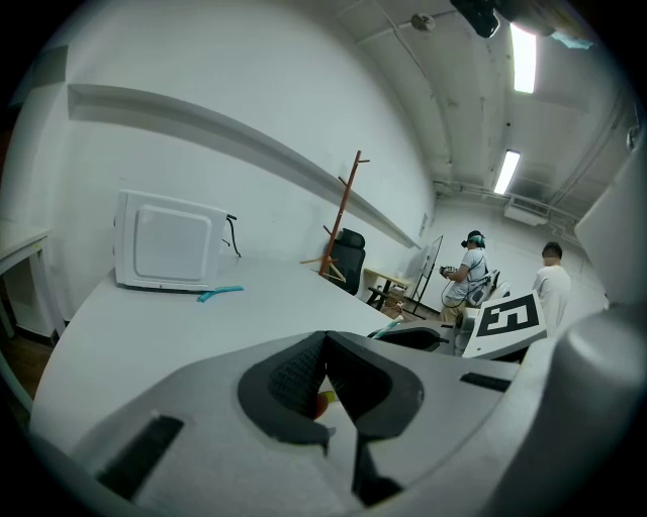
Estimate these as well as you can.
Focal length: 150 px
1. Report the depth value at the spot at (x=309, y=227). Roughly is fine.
The depth is 133 cm.
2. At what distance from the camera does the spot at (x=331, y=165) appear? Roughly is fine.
109 cm, roughly.
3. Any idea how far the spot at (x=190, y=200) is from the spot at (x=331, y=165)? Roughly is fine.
They're about 100 cm apart.
